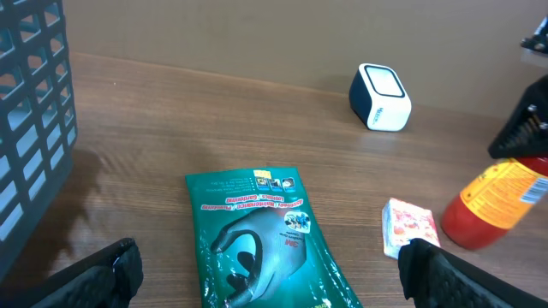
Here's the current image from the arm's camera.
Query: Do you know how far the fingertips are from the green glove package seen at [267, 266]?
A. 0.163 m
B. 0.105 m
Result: A
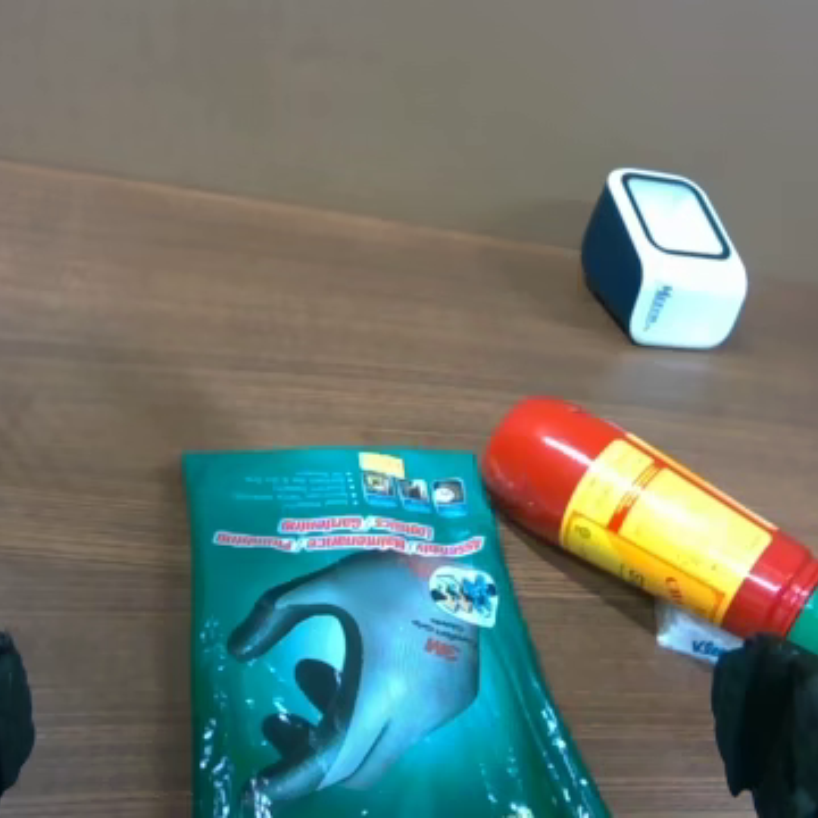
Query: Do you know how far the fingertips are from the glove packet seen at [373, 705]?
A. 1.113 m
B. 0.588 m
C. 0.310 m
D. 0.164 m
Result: D
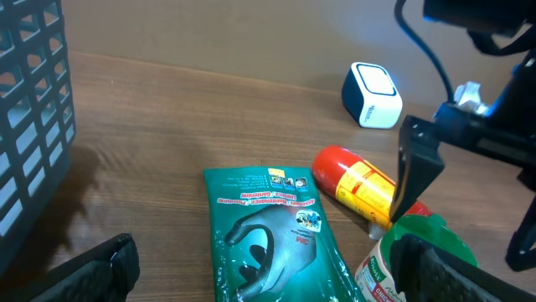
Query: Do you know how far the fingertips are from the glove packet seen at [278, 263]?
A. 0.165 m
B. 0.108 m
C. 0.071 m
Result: A
